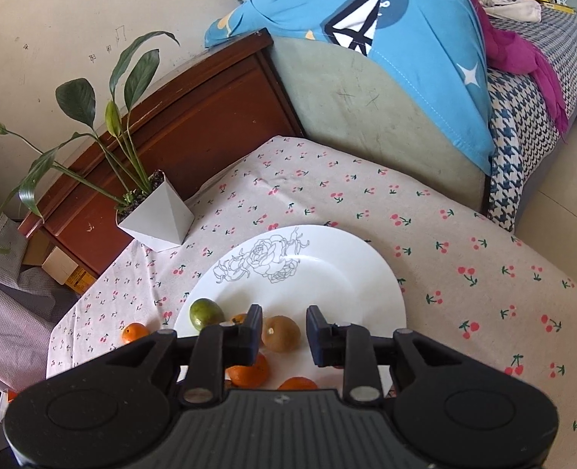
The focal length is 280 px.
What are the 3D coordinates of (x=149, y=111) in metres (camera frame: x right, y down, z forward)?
(-0.191, -0.173, 0.335)

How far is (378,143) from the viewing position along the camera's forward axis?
340 millimetres

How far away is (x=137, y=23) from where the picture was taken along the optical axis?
52.1 cm

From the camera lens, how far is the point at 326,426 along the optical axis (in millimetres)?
46

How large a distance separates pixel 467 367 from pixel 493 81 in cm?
34.8

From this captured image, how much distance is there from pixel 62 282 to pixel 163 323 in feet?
1.402

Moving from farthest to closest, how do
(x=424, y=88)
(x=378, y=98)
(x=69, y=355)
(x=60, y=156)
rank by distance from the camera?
(x=60, y=156)
(x=69, y=355)
(x=378, y=98)
(x=424, y=88)

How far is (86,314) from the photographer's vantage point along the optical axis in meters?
0.368

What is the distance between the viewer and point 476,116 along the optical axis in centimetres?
19.9

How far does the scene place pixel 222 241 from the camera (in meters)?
0.338

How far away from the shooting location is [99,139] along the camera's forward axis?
12.30 inches

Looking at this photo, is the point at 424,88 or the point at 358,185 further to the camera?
the point at 358,185

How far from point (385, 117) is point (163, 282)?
333 millimetres

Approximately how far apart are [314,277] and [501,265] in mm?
155

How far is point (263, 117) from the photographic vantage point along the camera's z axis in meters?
0.443

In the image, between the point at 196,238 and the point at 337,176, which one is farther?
the point at 196,238

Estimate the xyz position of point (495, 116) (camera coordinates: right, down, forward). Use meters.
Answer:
(0.233, -0.134, 0.235)

